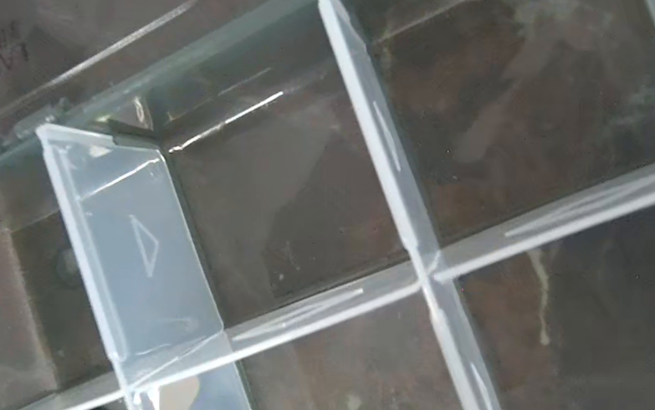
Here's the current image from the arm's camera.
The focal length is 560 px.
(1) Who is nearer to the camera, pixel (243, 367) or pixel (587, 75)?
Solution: Pixel (587, 75)
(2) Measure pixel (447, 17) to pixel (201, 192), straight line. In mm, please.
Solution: Roughly 91 mm
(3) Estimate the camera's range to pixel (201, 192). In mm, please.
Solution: Roughly 183 mm
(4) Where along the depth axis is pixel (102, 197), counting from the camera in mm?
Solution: Roughly 143 mm
